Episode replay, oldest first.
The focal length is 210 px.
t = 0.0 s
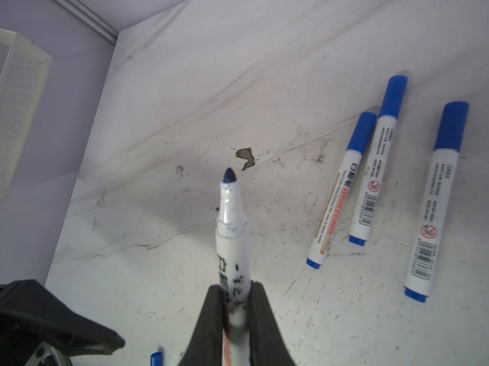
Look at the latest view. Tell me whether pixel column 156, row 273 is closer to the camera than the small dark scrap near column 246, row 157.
no
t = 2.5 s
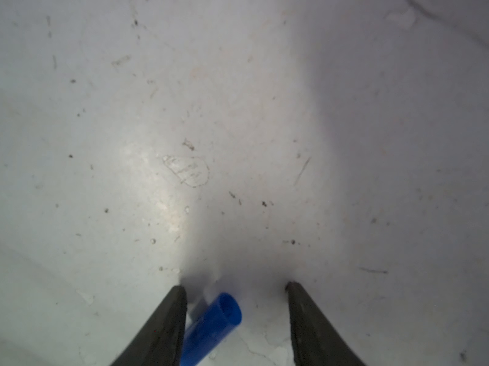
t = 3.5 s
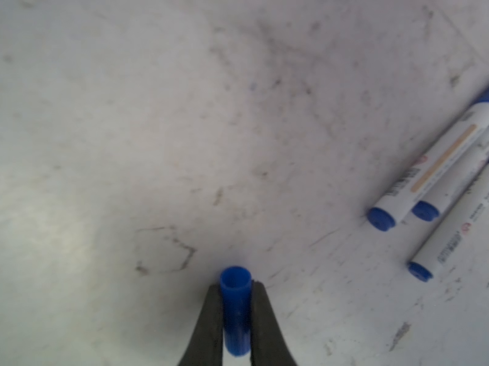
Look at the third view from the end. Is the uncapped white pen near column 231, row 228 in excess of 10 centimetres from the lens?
no
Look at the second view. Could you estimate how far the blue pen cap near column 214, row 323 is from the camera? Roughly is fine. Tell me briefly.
I'd say 9 centimetres.
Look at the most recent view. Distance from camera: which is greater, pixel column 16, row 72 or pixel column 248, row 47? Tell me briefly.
Probably pixel column 248, row 47.
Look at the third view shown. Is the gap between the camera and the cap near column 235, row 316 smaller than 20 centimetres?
yes
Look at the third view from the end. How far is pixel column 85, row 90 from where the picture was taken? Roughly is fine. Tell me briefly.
It's 55 centimetres away.
